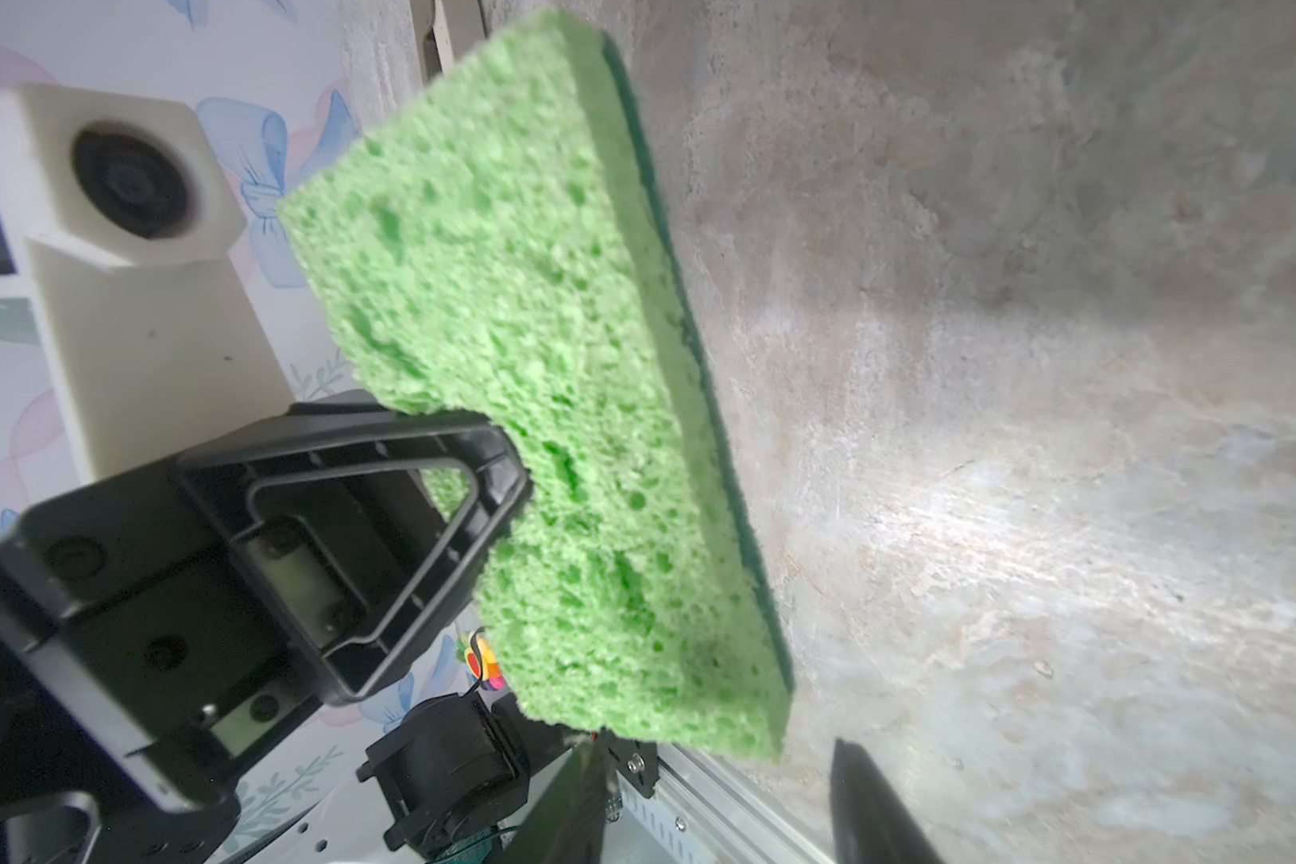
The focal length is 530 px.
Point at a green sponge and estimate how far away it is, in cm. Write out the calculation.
Location: (479, 238)
Edge pixels: (434, 85), (626, 736)
Size in pixels = √((626 − 434)² + (736 − 85)²) = 679 px
Physical size ≈ 11.4 cm
Depth = focal length × physical size ÷ size in pixels = 530 × 11.4 ÷ 679 = 8.9 cm
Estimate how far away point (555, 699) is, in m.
0.124
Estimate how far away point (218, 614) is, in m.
0.122
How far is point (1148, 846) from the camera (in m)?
0.172
